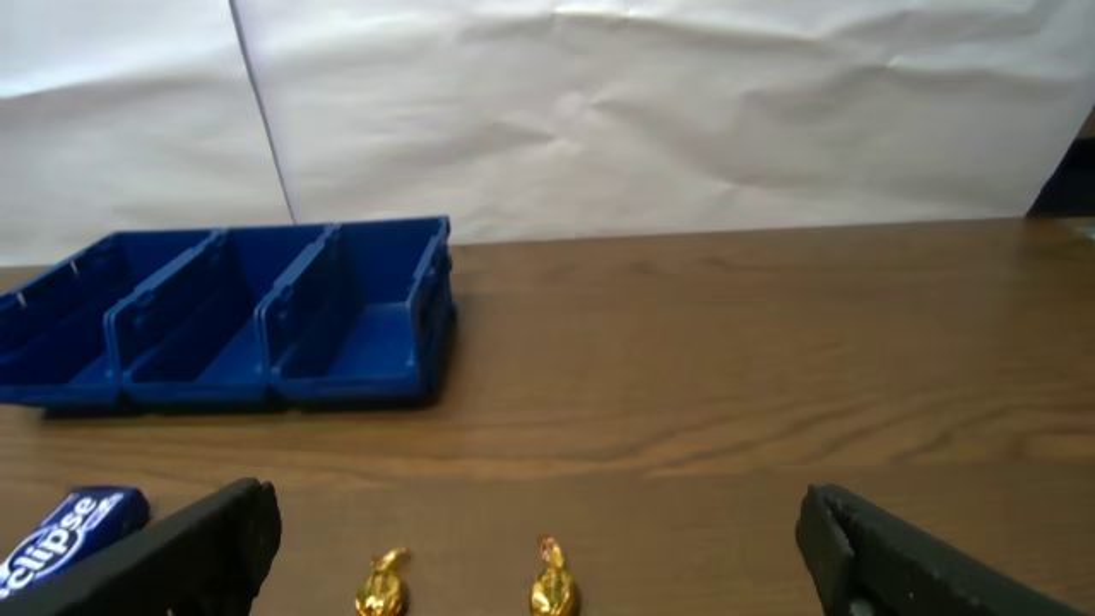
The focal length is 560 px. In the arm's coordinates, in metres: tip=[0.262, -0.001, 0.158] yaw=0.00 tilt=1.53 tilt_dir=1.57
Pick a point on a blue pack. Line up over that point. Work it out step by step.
Blue pack: at (100, 514)
Where the gripper would land: below the image
Gap right in the image ~ -0.240 m
Gap up in the image ~ 0.118 m
Image right, in the arm's axes = (cos(yaw), sin(yaw)) = (cos(0.00), sin(0.00)) = (1.000, 0.000)
Image up, in the arm's axes = (-sin(yaw), cos(yaw)) = (0.000, 1.000)
Move = gap right * image right + gap up * image up = -0.240 * (1.000, 0.000) + 0.118 * (0.000, 1.000) = (-0.240, 0.118) m
Goal = tip + move = (0.262, -0.001) + (-0.240, 0.118) = (0.022, 0.117) m
Length of the move = sqrt((-0.240)**2 + 0.118**2) = 0.267 m
Lined up already (within 0.02 m)? 0.267 >= 0.02, so no
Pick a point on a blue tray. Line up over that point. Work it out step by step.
Blue tray: at (320, 319)
Where the gripper would land: below the image
Gap right in the image ~ -0.182 m
Gap up in the image ~ 0.286 m
Image right, in the arm's axes = (cos(yaw), sin(yaw)) = (cos(0.00), sin(0.00)) = (1.000, 0.000)
Image up, in the arm's axes = (-sin(yaw), cos(yaw)) = (0.000, 1.000)
Move = gap right * image right + gap up * image up = -0.182 * (1.000, 0.000) + 0.286 * (0.000, 1.000) = (-0.182, 0.286) m
Goal = tip + move = (0.262, -0.001) + (-0.182, 0.286) = (0.080, 0.285) m
Length of the move = sqrt((-0.182)**2 + 0.286**2) = 0.339 m
Lined up already (within 0.02 m)? 0.339 >= 0.02, so no
